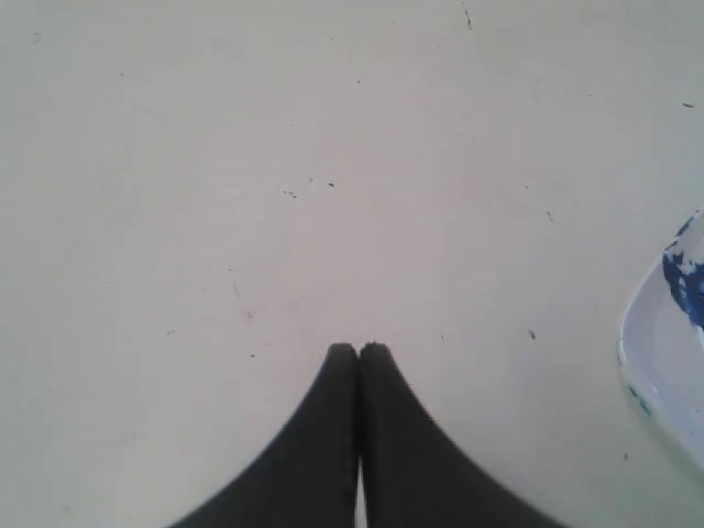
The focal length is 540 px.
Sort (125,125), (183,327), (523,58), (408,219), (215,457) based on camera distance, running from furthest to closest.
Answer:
(523,58) → (125,125) → (408,219) → (183,327) → (215,457)

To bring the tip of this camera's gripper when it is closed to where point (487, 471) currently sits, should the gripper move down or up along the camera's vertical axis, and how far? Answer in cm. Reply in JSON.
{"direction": "down", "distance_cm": 5.3}

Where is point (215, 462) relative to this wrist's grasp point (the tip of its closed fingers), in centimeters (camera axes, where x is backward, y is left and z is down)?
(-8.3, 5.2, 5.1)

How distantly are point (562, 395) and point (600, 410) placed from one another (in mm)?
14

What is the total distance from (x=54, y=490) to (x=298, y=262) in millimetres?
130

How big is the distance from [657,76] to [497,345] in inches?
9.83

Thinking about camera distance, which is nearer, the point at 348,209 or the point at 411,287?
the point at 411,287

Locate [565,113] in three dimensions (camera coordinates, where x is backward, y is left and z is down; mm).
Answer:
(-338, -134, -78)

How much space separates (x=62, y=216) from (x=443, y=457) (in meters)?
0.260

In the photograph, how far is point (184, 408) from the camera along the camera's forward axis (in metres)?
0.216

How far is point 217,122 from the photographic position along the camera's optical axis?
326 mm

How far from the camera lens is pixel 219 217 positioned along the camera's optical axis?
0.912 feet

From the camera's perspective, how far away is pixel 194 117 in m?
0.329

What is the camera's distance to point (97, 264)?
25.8 cm

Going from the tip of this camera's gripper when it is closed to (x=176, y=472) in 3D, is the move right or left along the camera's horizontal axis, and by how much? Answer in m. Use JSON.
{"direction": "left", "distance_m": 0.066}

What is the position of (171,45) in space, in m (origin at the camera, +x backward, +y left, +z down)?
(-0.376, 0.123, -0.134)

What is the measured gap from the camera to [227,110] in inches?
13.15

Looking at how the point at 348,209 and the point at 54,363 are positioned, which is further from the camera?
the point at 348,209

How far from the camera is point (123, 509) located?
19.4cm

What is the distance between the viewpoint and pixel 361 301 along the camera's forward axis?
0.246 meters

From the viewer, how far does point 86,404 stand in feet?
0.711

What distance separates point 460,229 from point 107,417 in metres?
0.179

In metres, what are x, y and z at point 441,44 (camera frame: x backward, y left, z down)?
(-0.389, -0.065, -0.139)

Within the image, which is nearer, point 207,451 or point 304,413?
point 304,413

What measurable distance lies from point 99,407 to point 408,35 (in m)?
0.313

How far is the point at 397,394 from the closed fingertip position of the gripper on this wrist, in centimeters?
2.8

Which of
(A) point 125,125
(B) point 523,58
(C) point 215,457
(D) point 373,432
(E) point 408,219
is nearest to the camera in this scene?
(D) point 373,432
